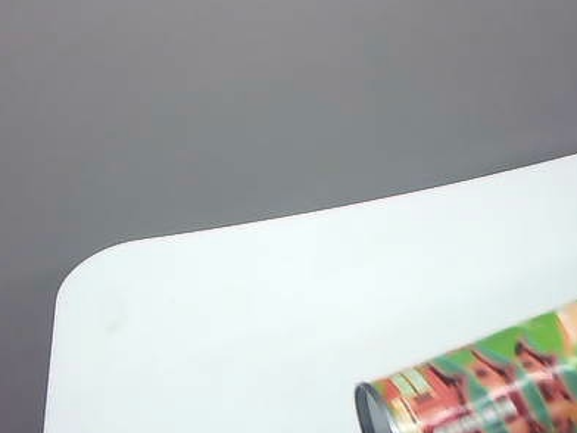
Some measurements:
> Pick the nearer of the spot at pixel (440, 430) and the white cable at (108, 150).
I can't spot any white cable.
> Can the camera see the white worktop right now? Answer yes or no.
yes
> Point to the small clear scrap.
I can't see the small clear scrap here.
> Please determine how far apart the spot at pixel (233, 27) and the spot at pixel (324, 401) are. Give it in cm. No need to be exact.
~51cm
